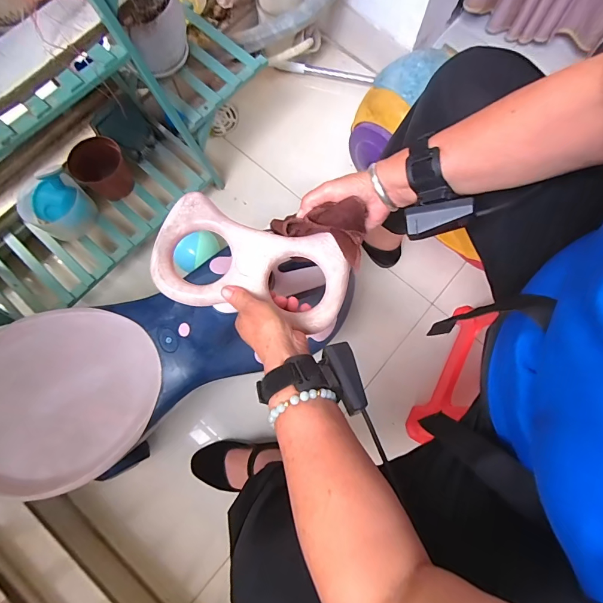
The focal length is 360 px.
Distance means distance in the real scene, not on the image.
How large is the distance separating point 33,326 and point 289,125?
0.738 meters

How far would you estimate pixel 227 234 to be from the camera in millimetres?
428

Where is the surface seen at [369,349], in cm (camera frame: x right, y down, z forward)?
(15.5, 10.9, 81.6)

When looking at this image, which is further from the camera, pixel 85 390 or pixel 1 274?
pixel 1 274

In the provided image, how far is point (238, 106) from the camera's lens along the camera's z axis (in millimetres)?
919

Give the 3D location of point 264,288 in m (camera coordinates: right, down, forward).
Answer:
(-0.043, -0.015, 0.419)

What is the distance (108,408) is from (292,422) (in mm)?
393

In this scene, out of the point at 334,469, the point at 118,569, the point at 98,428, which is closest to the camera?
the point at 334,469

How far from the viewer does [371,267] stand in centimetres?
83.3

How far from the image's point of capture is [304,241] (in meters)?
0.433

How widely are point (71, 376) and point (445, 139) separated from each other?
1.997ft

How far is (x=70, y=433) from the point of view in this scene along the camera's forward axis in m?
0.542

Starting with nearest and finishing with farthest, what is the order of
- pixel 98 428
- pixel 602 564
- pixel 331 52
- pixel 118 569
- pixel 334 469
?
pixel 602 564, pixel 334 469, pixel 98 428, pixel 118 569, pixel 331 52

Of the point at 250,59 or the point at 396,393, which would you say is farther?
the point at 396,393

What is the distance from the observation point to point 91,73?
459 mm

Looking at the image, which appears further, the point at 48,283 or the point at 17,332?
the point at 48,283

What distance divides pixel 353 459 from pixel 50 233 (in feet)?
2.448

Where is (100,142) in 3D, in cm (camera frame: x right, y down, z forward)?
(-40.2, -31.9, 72.4)

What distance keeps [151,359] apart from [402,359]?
52.3cm

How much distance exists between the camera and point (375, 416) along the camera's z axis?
77.5cm

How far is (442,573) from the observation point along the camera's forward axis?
249 mm

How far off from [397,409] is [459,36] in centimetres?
97.4

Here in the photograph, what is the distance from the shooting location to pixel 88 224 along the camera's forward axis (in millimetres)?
758
